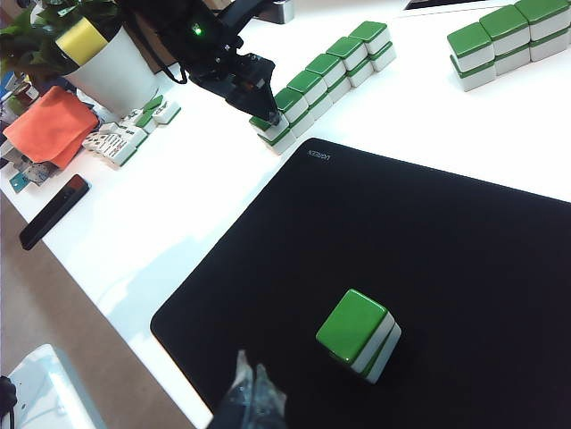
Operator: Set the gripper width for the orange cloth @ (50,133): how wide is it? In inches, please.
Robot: 6.1 in
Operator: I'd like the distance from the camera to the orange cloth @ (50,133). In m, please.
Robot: 0.841 m
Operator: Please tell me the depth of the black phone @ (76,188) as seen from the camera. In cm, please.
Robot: 74.5 cm
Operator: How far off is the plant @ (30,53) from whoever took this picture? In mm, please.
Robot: 752 mm
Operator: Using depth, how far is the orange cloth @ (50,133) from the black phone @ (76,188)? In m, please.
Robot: 0.184 m
